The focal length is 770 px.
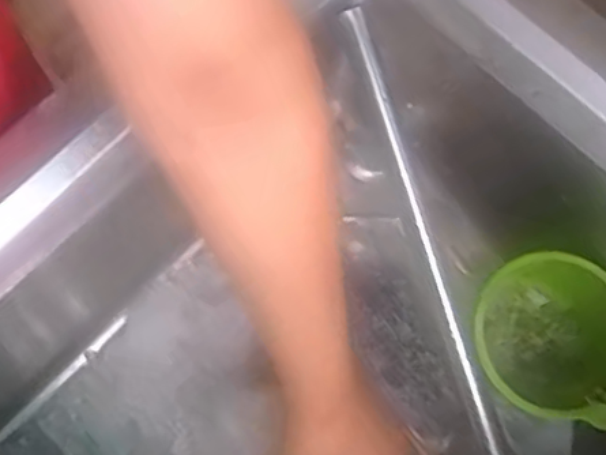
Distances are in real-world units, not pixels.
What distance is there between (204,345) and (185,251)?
78mm

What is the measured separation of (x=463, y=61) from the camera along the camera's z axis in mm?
485

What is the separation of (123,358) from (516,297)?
0.319 m

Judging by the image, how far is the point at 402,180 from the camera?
52.6 centimetres

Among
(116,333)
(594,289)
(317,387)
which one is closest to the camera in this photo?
(317,387)

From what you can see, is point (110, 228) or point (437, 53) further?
point (110, 228)

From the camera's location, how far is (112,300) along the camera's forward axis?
0.625m

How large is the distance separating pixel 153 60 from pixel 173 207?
14.47 inches

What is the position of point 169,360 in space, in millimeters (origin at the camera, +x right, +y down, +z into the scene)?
(-106, 105, 610)

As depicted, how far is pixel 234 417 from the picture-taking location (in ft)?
1.795

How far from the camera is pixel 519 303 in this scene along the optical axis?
625 mm

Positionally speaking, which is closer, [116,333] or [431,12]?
[431,12]

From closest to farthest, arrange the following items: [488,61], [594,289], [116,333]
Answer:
[488,61] < [594,289] < [116,333]

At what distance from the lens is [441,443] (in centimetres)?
58.6

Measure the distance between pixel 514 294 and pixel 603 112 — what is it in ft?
0.645

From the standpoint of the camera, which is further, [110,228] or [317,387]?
[110,228]

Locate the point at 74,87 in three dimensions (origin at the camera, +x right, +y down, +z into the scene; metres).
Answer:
(-0.134, -0.082, 0.444)

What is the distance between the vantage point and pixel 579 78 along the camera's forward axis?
0.472 m

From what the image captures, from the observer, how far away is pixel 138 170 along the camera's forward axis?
25.09 inches

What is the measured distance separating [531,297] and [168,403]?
0.993ft

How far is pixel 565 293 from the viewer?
1.919 feet

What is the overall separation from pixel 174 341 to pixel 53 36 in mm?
251

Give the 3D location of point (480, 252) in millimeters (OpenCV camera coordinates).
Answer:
(144, 20, 627)
